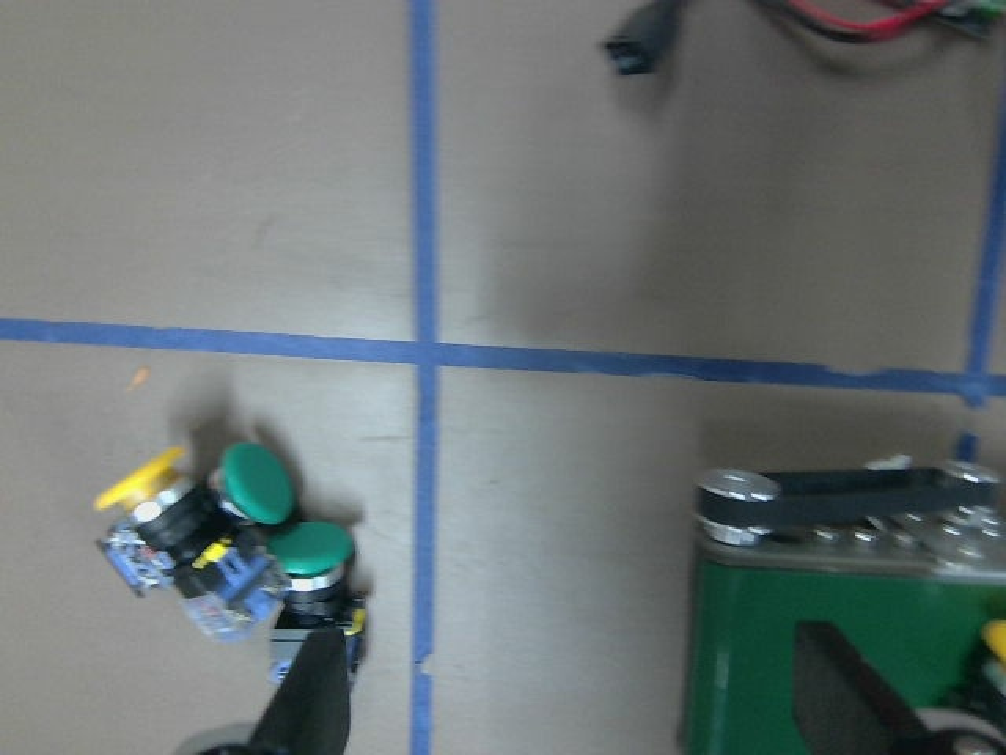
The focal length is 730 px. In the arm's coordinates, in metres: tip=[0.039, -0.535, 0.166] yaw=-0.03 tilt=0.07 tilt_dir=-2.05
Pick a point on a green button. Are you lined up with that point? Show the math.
Green button: at (257, 480)
Spot straight below the gripper: (548, 442)
Error right in the picture ≈ -0.125 m
Error up in the picture ≈ -0.010 m
Picture right, in the arm's axes = (cos(yaw), sin(yaw)) = (cos(-0.03), sin(-0.03)) = (1.000, -0.030)
Picture up, in the arm's axes = (-sin(yaw), cos(yaw)) = (0.030, 1.000)
Move = error right * picture right + error up * picture up = -0.125 * (1.000, -0.030) + (-0.010) * (0.030, 1.000) = (-0.125, -0.006) m
Target = tip + move = (0.039, -0.535) + (-0.125, -0.006) = (-0.086, -0.541) m
Length of the move = sqrt((-0.125)^2 + (-0.006)^2) = 0.125 m
Lined up (within 0.02 m)? 0.125 >= 0.02, so no
